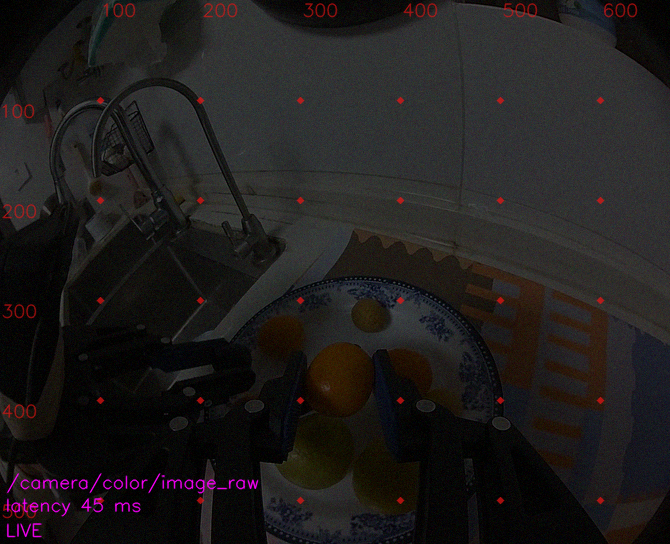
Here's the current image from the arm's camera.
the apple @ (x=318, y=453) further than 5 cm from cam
Yep
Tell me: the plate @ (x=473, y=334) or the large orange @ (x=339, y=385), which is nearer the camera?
large orange
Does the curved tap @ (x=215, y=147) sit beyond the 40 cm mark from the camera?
Nope
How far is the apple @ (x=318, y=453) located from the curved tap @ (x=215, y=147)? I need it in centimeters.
27.1
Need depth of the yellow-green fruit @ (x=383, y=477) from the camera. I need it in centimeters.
9.9
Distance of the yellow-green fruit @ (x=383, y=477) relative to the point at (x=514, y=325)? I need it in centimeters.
16.1
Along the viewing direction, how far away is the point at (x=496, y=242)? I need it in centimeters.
22.0
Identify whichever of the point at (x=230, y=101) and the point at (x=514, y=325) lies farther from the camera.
point at (x=230, y=101)
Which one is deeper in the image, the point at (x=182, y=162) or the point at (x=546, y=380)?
point at (x=182, y=162)
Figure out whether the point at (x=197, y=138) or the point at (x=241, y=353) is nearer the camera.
point at (x=241, y=353)
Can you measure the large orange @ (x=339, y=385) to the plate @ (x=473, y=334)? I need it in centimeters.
12.1
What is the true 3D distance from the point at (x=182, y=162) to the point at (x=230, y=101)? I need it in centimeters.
25.5
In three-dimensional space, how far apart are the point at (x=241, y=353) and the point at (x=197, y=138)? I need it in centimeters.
41.5
